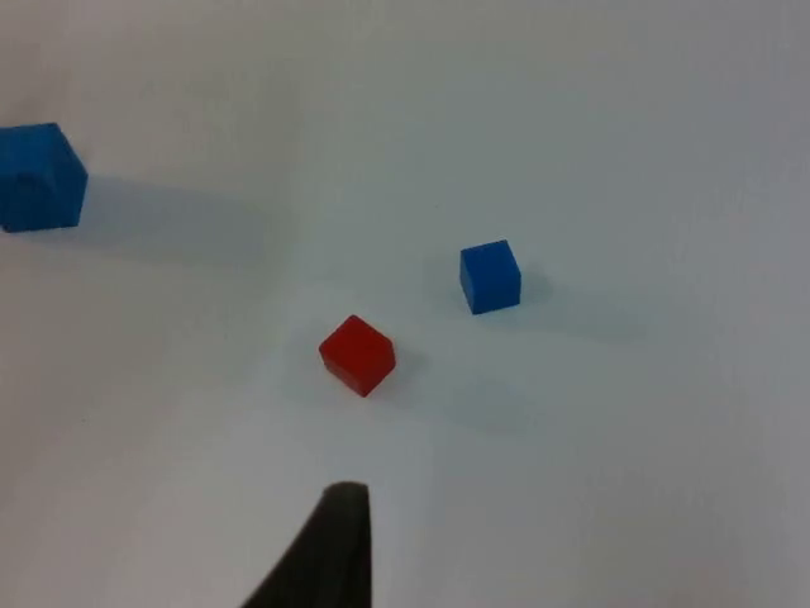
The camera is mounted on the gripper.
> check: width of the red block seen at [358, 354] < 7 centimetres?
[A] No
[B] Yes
B
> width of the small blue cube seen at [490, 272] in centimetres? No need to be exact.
3 centimetres.
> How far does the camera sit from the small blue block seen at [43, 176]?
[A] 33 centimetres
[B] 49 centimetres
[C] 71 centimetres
B
